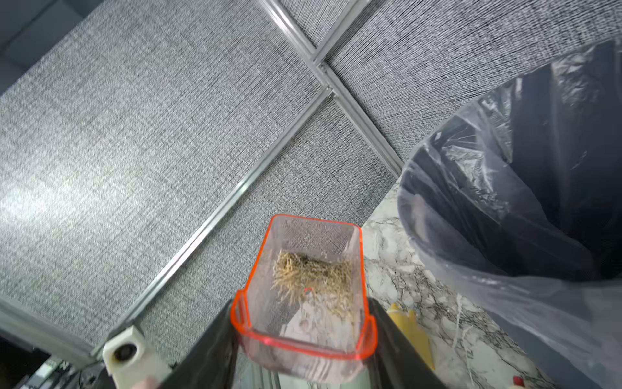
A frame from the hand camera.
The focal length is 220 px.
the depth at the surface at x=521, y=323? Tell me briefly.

Its depth is about 13.1 cm.

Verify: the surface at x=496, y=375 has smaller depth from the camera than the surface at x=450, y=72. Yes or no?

Yes.

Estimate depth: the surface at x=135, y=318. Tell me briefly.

I'd estimate 63.3 cm.

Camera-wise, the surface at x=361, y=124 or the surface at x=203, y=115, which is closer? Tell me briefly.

Going with the surface at x=203, y=115.

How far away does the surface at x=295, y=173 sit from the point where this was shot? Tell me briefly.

Estimated at 76.0 cm.

